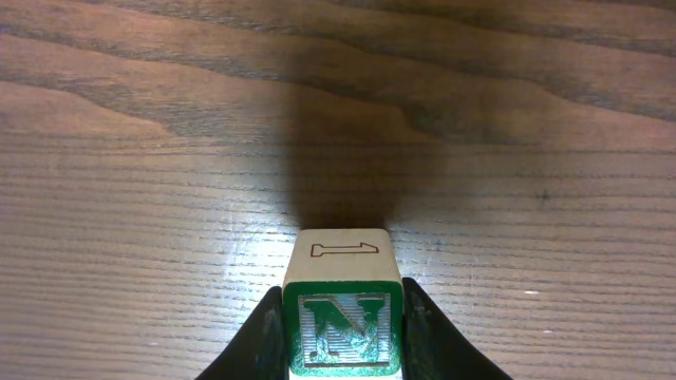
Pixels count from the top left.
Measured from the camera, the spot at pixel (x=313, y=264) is four inches away.
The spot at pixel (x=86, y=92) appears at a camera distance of five inches.
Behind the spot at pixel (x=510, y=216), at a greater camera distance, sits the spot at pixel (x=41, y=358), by one inch.
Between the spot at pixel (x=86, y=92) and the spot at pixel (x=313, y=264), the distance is four inches.
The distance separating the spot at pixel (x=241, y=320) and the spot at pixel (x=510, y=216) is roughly four inches.
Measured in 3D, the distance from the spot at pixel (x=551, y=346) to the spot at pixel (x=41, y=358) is eight inches.
